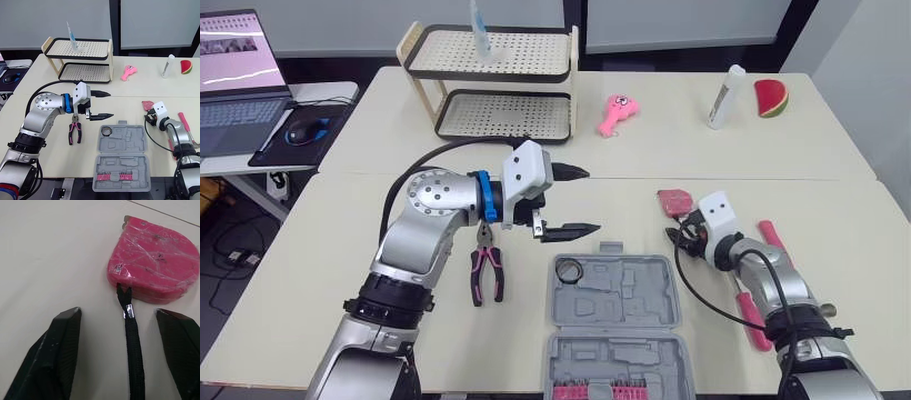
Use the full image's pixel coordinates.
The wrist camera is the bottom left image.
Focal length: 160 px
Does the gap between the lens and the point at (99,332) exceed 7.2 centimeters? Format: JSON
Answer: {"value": true}
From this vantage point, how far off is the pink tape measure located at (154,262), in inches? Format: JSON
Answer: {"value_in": 4.1}
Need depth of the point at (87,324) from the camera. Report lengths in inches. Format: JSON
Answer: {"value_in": 3.9}
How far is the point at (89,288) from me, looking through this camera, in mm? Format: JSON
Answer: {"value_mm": 111}
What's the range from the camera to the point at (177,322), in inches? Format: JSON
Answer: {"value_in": 3.1}
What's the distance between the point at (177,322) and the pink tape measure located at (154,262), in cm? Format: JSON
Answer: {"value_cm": 4.3}
